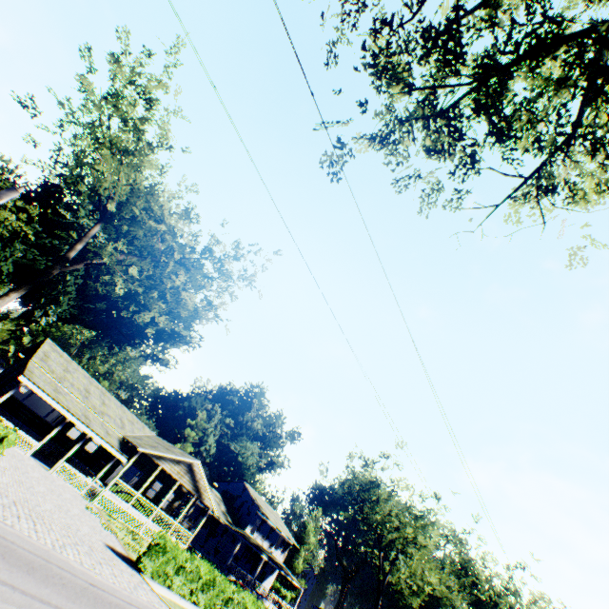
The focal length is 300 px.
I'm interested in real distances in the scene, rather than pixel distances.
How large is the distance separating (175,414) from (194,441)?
11095 millimetres

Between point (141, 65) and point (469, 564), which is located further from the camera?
point (469, 564)

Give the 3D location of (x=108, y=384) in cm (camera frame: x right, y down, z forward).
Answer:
(-5098, 2086, 7900)

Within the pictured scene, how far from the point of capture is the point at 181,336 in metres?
55.6

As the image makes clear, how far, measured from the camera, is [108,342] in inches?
2402

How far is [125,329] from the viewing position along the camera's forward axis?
211 ft

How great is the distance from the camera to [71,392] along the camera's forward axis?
25656 millimetres

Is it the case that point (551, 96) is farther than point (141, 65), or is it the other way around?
point (141, 65)

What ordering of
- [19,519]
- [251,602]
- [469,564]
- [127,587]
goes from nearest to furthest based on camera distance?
[19,519] < [127,587] < [251,602] < [469,564]

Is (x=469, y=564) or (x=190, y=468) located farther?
(x=469, y=564)

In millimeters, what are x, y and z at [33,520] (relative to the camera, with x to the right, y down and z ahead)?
(-11092, 8831, 12477)

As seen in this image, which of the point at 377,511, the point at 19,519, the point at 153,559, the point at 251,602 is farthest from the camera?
the point at 377,511

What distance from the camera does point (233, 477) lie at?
6056 cm

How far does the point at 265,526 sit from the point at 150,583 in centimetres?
3302

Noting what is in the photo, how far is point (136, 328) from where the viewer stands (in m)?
57.9

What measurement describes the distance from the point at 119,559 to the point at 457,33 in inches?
968

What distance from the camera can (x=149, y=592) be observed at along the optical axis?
14.9 metres

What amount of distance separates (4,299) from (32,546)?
12.1 m

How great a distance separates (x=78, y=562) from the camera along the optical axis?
1206 centimetres

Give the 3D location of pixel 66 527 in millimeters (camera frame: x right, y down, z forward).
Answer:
(-11455, 10723, 14633)

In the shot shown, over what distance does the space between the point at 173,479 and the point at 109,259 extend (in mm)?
25894

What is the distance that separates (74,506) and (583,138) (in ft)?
92.9

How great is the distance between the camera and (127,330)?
2552 inches
